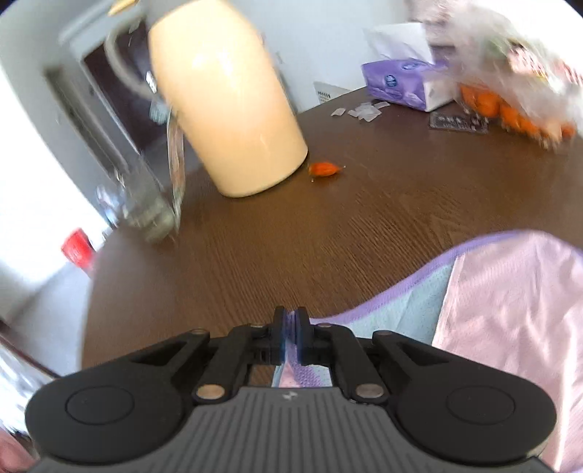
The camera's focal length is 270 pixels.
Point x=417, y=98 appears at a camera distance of 13 inches.
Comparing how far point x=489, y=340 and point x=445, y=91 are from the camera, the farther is point x=445, y=91.
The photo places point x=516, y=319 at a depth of 5 inches.
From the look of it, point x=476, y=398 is 2 inches from the camera.
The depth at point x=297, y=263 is 10 inches.
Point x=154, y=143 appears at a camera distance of 146 inches.
